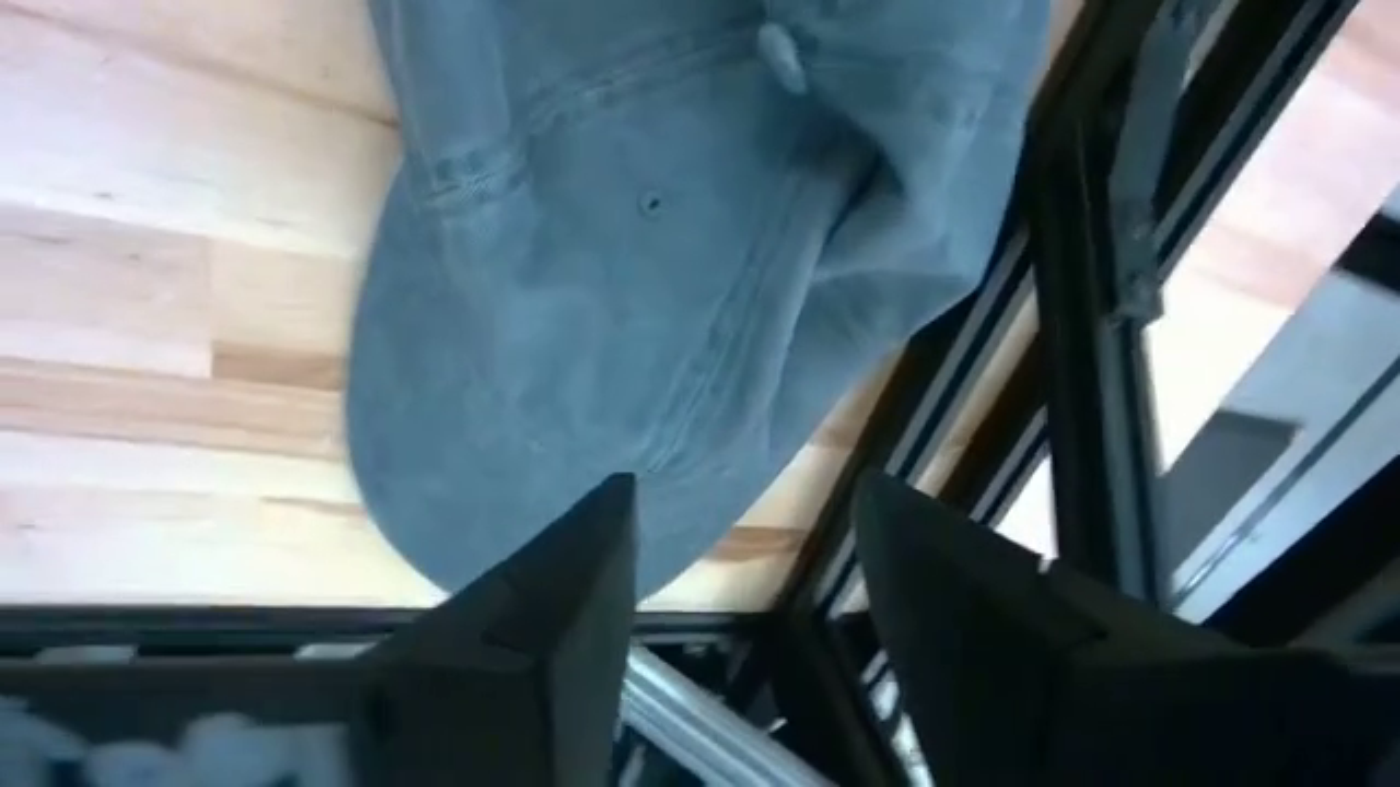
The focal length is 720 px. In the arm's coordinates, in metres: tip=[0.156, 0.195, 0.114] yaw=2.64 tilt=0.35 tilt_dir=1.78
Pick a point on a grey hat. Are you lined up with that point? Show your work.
Grey hat: at (659, 263)
Where the gripper would land: (650, 245)
Gap right in the image: about 0.002 m
Gap up in the image: about -0.004 m
Image right, in the arm's axes = (cos(yaw), sin(yaw)) = (cos(2.64), sin(2.64)) = (-0.877, 0.481)
Image up, in the arm's axes = (-sin(yaw), cos(yaw)) = (-0.481, -0.877)
Move = gap right * image right + gap up * image up = 0.002 * (-0.877, 0.481) + (-0.004) * (-0.481, -0.877) = (0.000, 0.004) m
Target = tip + move = (0.156, 0.195) + (0.000, 0.004) = (0.156, 0.199) m
Length of the move = sqrt(0.000^2 + 0.004^2) = 0.004 m
Lined up (within 0.02 m)? 0.004 < 0.02, so yes
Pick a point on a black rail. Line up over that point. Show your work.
Black rail: at (1094, 329)
Where the gripper would land: (650, 245)
Gap right in the image: about 0.145 m
Gap up in the image: about -0.040 m
Image right, in the arm's axes = (cos(yaw), sin(yaw)) = (cos(2.64), sin(2.64)) = (-0.877, 0.481)
Image up, in the arm's axes = (-sin(yaw), cos(yaw)) = (-0.481, -0.877)
Move = gap right * image right + gap up * image up = 0.145 * (-0.877, 0.481) + (-0.040) * (-0.481, -0.877) = (-0.108, 0.105) m
Target = tip + move = (0.156, 0.195) + (-0.108, 0.105) = (0.048, 0.300) m
Length of the move = sqrt((-0.108)^2 + 0.105^2) = 0.151 m
Already lined up (within 0.02 m)? 0.151 >= 0.02, so no
